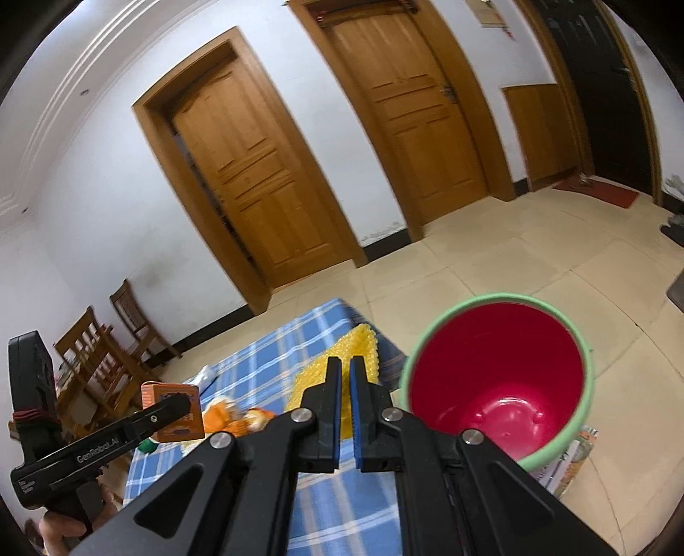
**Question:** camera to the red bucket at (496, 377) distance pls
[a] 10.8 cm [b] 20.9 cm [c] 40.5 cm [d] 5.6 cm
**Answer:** [c]

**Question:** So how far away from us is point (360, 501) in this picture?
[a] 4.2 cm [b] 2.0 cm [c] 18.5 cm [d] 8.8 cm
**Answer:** [c]

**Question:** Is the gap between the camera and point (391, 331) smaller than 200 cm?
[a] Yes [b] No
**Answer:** [a]

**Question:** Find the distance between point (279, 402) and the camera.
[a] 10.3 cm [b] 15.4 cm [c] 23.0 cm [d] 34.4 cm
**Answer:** [d]

